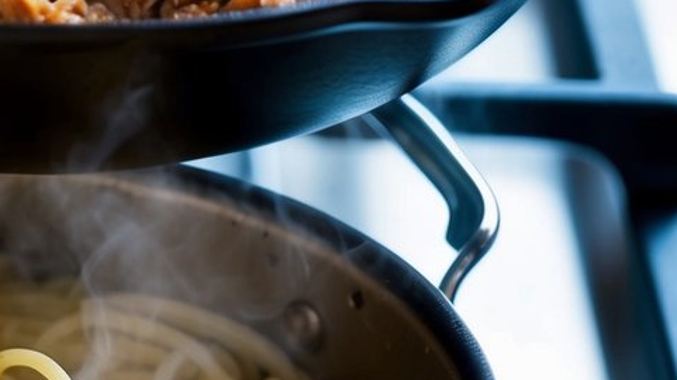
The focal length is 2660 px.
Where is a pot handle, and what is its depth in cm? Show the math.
Pixel: (448, 182)
Edges: (404, 97), (480, 256)
Span in pixels = √((480 − 404)² + (256 − 97)²) = 176 px
Real span ≈ 4.5 cm
Depth = focal length × real span / span in pixels = 2660 × 4.5 / 176 = 68.0 cm
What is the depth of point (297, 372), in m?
0.665
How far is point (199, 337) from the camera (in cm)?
67.7
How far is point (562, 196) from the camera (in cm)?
78.2
